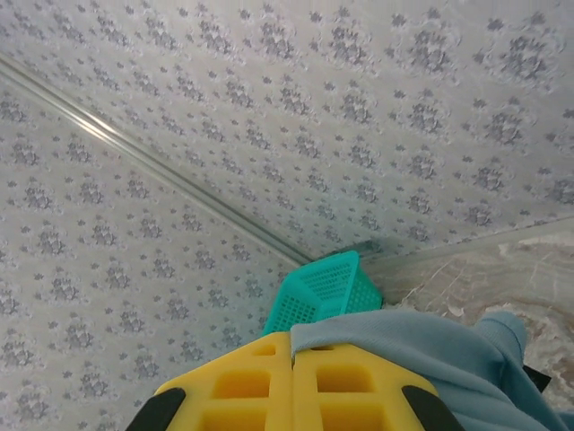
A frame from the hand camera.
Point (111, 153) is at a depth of 71.8 cm.
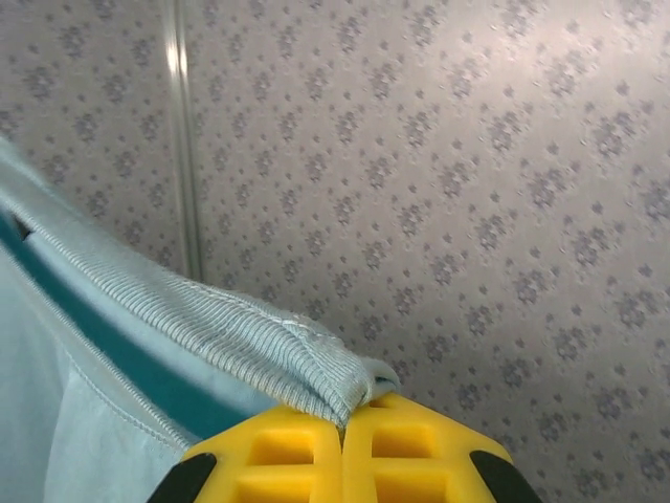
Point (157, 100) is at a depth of 77.1 cm.
